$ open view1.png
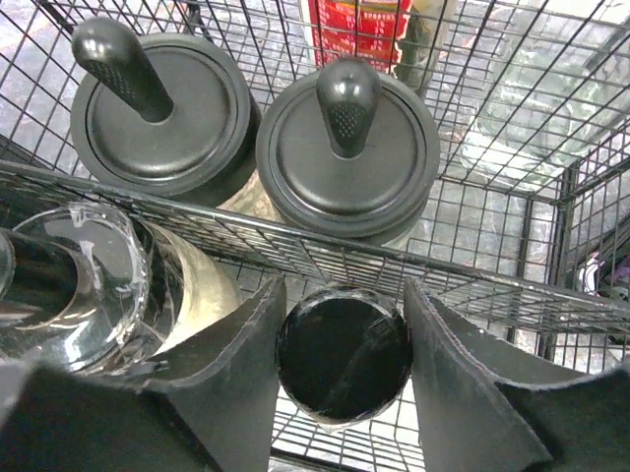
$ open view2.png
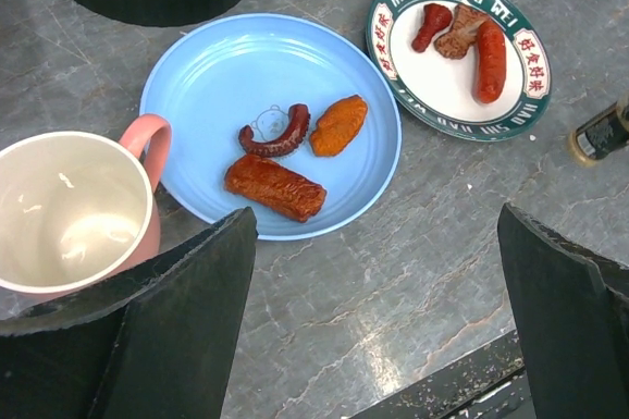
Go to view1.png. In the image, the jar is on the left.
